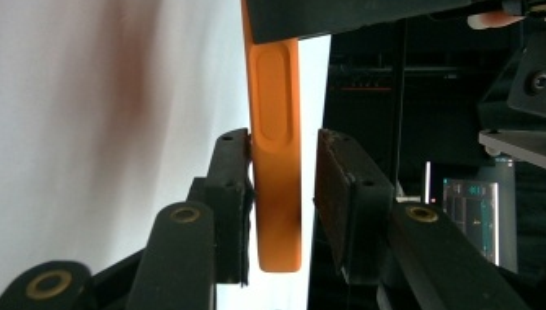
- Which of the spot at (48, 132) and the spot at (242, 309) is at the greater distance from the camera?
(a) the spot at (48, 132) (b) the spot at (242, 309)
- (b) the spot at (242, 309)
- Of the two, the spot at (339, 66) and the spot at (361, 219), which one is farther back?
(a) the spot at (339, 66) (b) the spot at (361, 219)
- (a) the spot at (339, 66)
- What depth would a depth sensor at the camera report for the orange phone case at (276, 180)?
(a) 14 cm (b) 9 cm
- (b) 9 cm
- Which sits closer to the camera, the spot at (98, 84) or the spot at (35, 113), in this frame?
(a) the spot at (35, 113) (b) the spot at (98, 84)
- (a) the spot at (35, 113)
